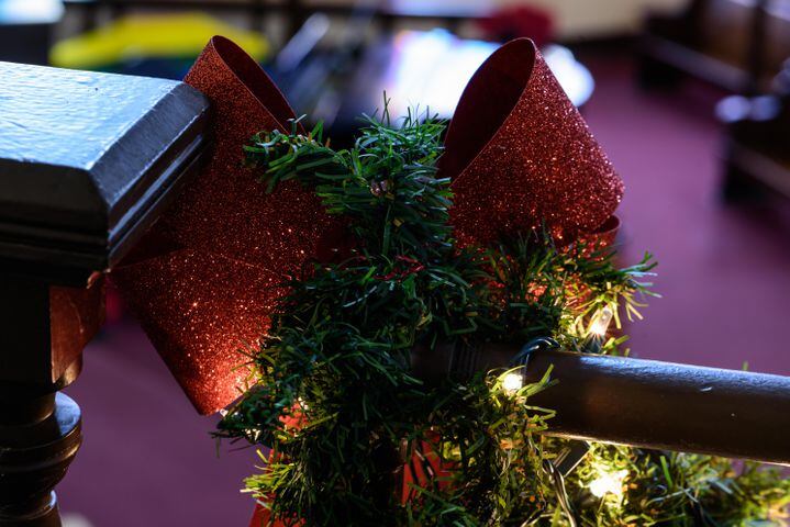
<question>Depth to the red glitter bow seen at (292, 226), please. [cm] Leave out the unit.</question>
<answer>73.0</answer>
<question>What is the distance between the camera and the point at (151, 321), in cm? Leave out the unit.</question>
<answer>75.1</answer>
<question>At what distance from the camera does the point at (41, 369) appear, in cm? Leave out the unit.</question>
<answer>70.6</answer>
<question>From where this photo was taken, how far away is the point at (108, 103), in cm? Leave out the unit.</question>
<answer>70.5</answer>
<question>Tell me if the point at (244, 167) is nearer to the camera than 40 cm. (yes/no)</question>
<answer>no</answer>
